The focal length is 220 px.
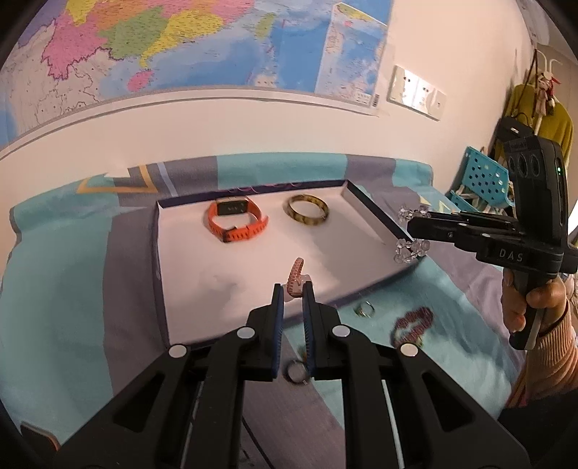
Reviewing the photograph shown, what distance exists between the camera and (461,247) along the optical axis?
0.443ft

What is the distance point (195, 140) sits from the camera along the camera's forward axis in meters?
0.29

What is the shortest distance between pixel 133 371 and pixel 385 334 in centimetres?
23.6

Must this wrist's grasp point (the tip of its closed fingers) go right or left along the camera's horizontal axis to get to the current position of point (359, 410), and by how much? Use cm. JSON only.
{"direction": "right", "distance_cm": 1.8}

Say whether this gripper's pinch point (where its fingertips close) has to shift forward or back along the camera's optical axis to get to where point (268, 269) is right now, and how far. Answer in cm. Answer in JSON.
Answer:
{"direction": "forward", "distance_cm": 10.0}

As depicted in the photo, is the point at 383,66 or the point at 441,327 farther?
the point at 383,66

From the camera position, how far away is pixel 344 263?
258 millimetres

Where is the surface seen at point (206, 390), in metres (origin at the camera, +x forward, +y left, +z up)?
(0.049, 0.024, -0.046)

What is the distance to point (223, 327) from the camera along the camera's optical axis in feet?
0.57

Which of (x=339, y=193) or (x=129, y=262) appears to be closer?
(x=129, y=262)

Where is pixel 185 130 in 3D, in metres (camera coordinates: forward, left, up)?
(0.276, 0.156, 0.152)

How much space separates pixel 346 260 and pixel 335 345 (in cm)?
19.6

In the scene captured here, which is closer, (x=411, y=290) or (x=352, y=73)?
(x=411, y=290)

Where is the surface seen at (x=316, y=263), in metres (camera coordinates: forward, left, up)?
(0.250, -0.029, -0.035)

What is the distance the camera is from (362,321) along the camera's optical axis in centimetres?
20.3

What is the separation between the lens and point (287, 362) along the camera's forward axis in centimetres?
16.2

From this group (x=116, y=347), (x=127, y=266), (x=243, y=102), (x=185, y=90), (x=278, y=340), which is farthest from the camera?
(x=243, y=102)

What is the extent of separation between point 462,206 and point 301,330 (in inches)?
36.30

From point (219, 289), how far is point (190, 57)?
298mm

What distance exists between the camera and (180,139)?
0.28m

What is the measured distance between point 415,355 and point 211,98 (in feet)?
1.15

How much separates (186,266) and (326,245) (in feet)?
0.55

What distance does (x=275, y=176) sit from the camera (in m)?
0.37

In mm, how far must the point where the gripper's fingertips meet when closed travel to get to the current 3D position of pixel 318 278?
109

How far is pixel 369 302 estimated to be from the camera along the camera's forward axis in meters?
0.22

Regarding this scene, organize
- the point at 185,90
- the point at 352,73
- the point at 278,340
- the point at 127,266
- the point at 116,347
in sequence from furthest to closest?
the point at 352,73 → the point at 185,90 → the point at 127,266 → the point at 116,347 → the point at 278,340

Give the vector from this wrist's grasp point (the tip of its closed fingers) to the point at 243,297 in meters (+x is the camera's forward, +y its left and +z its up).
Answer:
(0.070, 0.045, -0.026)
